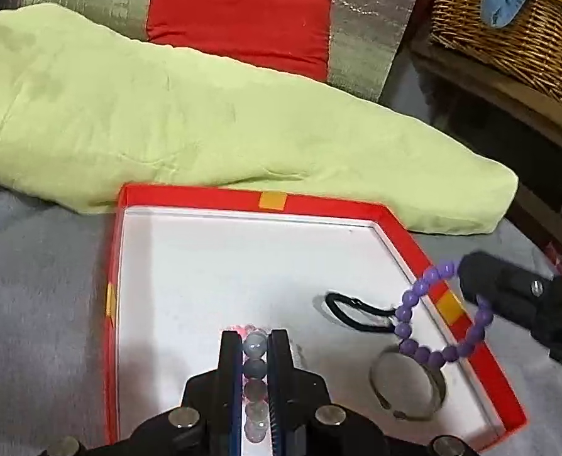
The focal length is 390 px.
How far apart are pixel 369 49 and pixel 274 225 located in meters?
0.738

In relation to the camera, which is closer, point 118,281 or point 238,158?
point 118,281

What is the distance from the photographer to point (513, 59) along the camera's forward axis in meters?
0.588

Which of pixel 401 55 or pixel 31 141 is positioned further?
pixel 401 55

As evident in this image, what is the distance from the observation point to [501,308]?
0.473 ft

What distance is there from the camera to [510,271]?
0.140 meters

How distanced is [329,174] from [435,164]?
0.159 metres

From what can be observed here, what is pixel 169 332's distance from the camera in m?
0.227

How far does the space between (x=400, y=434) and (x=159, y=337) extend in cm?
16.4

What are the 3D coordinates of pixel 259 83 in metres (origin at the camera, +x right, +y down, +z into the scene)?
(-0.023, -0.170, 0.432)

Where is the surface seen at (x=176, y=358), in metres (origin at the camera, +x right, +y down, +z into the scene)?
(-0.061, 0.077, 0.213)

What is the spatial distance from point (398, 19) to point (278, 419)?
3.279ft

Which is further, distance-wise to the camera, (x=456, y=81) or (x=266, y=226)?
(x=456, y=81)

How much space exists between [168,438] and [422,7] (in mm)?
1060

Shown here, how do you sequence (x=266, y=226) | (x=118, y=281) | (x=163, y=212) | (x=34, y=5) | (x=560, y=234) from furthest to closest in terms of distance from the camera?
(x=560, y=234), (x=34, y=5), (x=266, y=226), (x=163, y=212), (x=118, y=281)

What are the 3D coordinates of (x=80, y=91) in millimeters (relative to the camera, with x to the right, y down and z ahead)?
(-174, -123, 293)

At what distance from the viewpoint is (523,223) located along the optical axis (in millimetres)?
835

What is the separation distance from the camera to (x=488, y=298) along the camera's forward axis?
14.8 cm

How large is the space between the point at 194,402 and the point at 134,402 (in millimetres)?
123

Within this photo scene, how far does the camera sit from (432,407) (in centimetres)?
23.2

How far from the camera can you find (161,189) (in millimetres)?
318

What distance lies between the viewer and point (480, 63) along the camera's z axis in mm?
695

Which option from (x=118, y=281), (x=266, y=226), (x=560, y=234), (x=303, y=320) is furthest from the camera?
(x=560, y=234)
